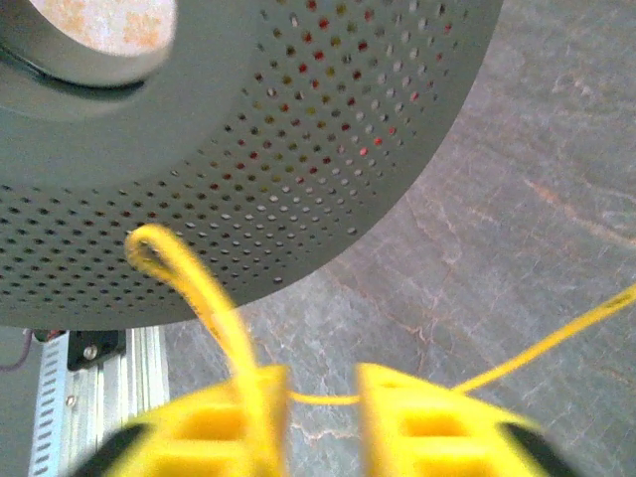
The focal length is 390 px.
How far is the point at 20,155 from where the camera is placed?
7.9 cm

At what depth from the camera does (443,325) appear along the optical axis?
1.029 feet

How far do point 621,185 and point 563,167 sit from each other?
4.5cm

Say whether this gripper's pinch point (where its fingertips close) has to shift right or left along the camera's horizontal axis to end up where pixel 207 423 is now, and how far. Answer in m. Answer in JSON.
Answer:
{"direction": "left", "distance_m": 0.020}

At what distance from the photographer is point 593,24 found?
404 mm

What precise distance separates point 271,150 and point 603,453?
291 millimetres

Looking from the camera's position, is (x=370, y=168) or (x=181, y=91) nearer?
(x=181, y=91)

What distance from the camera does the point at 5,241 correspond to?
0.090m

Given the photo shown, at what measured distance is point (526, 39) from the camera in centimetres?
42.6

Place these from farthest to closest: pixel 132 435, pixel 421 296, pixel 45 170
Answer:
pixel 421 296, pixel 45 170, pixel 132 435

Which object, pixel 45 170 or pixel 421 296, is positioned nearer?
pixel 45 170

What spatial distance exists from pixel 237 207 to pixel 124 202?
2.6 centimetres

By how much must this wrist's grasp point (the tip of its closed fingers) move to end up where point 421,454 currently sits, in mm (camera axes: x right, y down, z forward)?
(15, -2, -35)

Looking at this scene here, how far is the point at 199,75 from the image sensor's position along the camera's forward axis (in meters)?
0.075

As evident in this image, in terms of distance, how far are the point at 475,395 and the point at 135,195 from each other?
279mm

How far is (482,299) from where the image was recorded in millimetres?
313

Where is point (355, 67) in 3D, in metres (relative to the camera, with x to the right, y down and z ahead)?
(0.007, -0.035, 0.080)

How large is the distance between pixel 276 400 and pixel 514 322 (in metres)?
0.273

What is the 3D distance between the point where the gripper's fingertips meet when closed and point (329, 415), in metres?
0.238

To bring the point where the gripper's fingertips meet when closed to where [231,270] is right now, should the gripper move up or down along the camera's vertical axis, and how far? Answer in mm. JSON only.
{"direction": "up", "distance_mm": 25}

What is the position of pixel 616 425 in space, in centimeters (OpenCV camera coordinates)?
(18.9, 12.2, 24.8)

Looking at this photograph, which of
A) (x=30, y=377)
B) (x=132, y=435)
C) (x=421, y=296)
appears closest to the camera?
(x=132, y=435)

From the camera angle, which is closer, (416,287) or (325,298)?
(416,287)

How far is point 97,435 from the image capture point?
1.227 feet

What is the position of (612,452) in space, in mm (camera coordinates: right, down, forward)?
(182, 136, 242)

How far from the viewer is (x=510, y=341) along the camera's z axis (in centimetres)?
29.1

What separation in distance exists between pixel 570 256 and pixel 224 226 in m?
0.303
